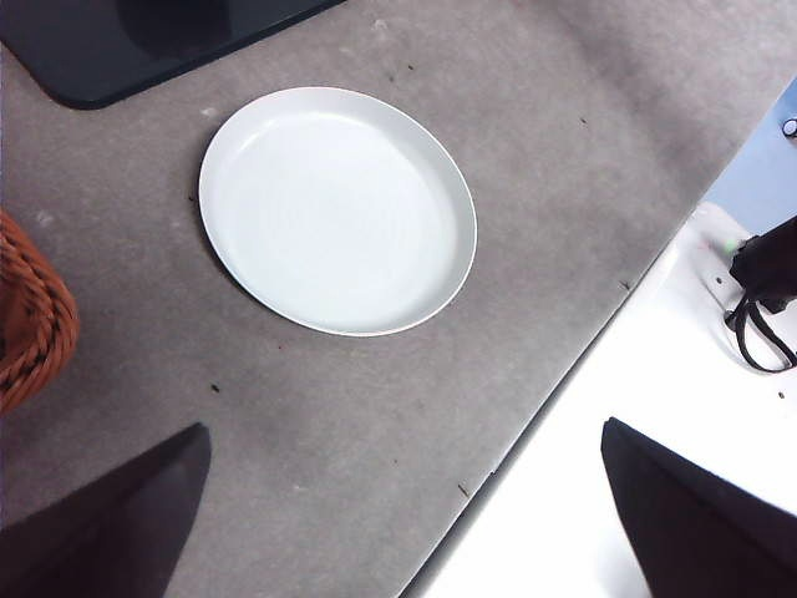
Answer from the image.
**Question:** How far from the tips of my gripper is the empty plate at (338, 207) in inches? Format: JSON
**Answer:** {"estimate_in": 11.2}

